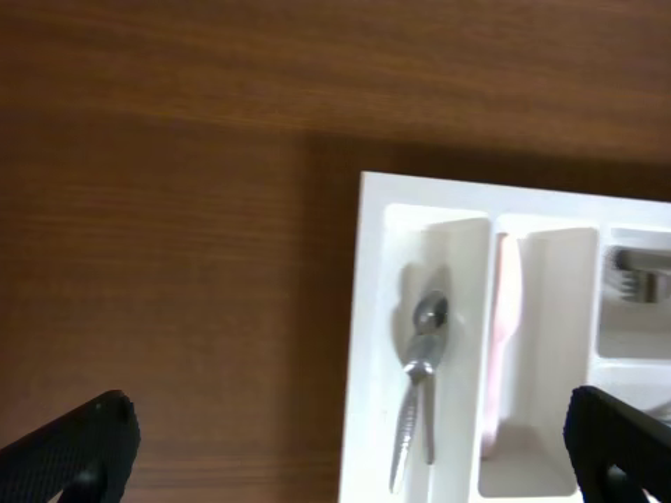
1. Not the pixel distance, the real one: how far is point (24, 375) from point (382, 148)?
30.3 centimetres
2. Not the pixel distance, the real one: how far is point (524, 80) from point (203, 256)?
28.8 centimetres
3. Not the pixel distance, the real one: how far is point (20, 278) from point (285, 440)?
22.1 centimetres
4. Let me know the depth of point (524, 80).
36.0 centimetres
